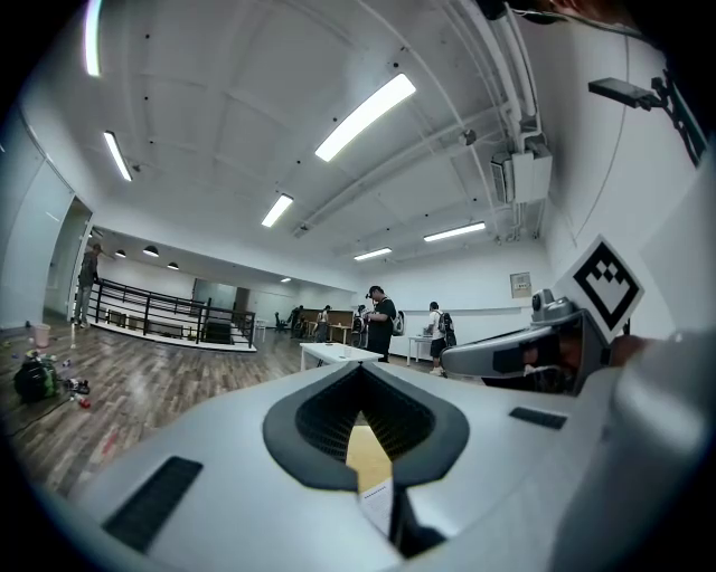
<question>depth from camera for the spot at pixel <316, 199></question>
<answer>3363 mm.</answer>
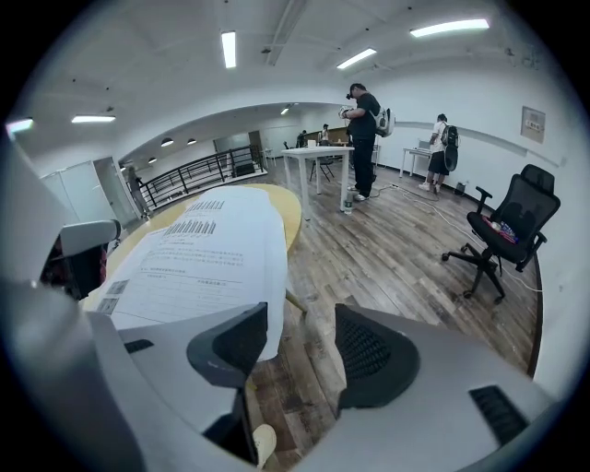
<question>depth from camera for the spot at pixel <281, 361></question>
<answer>571 mm.</answer>
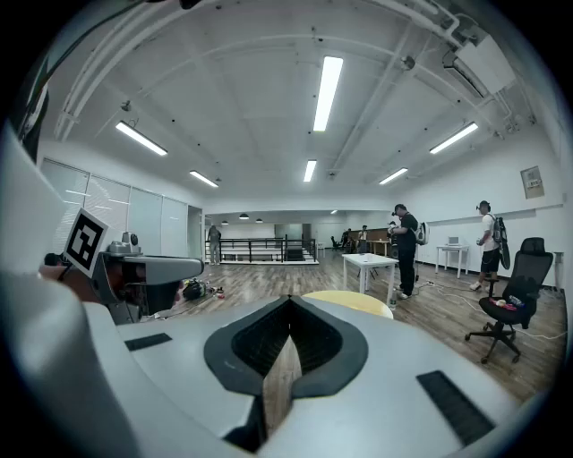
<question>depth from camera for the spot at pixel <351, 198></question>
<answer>5181 mm.</answer>
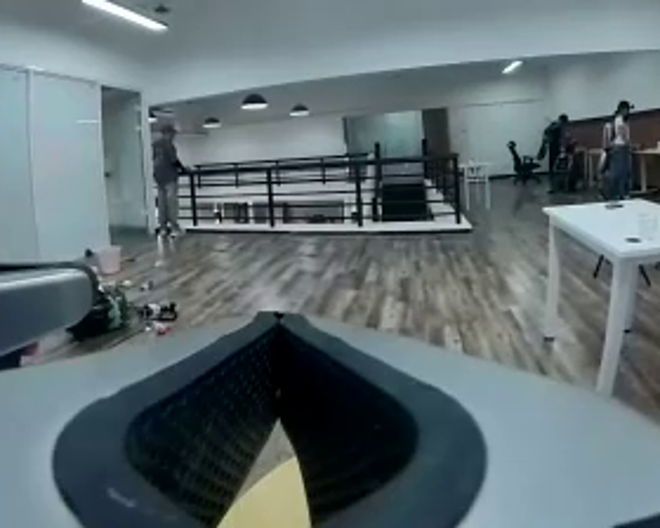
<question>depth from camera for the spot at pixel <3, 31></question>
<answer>2471 mm.</answer>
